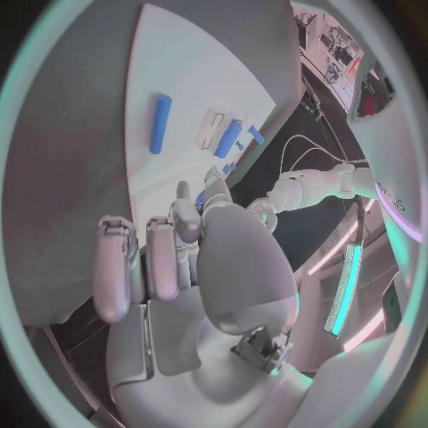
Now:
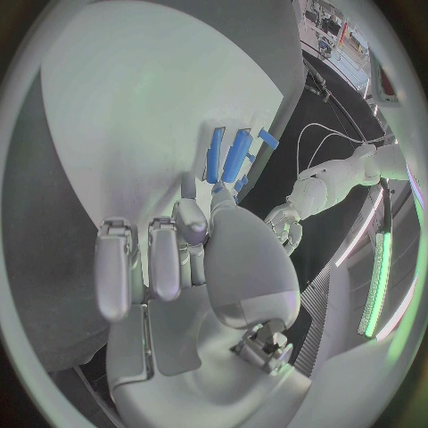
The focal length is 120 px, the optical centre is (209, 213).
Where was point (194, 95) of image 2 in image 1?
[209, 89]
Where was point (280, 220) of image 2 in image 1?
[259, 210]
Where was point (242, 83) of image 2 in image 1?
[242, 88]
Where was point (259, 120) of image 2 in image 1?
[251, 118]
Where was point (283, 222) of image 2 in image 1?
[262, 212]
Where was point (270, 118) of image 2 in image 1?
[261, 119]
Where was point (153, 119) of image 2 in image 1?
[184, 95]
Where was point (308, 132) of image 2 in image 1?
[294, 141]
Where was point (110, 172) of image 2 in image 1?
[150, 116]
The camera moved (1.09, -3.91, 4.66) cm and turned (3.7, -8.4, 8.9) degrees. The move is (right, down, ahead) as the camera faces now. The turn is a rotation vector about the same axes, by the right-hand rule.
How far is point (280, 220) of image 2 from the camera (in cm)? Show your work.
In image 1: (259, 210)
Lens distortion: too large to triangulate
Depth by eye ≈ 34.2 cm
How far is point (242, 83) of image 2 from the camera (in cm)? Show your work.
In image 1: (242, 88)
Lens distortion: too large to triangulate
Depth by eye ≈ 9.9 cm
